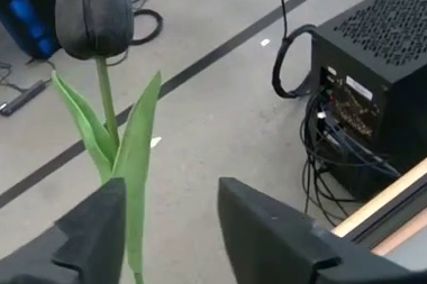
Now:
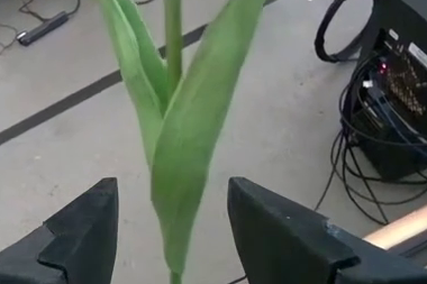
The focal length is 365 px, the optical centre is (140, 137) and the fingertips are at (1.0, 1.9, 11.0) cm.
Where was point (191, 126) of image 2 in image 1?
[130, 175]
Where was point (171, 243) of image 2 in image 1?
[132, 251]
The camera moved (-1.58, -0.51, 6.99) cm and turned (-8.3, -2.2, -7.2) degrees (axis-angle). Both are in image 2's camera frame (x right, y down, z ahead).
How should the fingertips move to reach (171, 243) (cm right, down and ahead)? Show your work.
Same point in image 1: (132, 251)
Lens distortion: small
Corrected for the turn = (132, 251) rotated by (8.3, 2.2, 7.2) degrees = (136, 194)
Shift in y = 194 − 243 = -49 px
Pixels from centre = 194 − 137 = 57 px
Depth = (focal length × move down − pixels from centre × move ahead) / shift = (365 × (-0.51) − 57 × 6.99) / (-49) = (-186.15 − 398.43) / (-49) = -584.58 / (-49) = 11.9 cm
Right of the camera = (x − centre x) × depth / focal length = (171 − 140) × 11.9 / 365 = 1.0 cm
Down from the camera = (y − centre y) × depth / focal length = (243 − 137) × 11.9 / 365 = 3.5 cm
Offset = (right, down, depth) − fingertips = (1.0, 3.5, 11.9) − (1.0, 1.9, 11.0) = (0.0, 1.6, 0.9) cm
If I closed now, would that point be between the fingertips? maybe
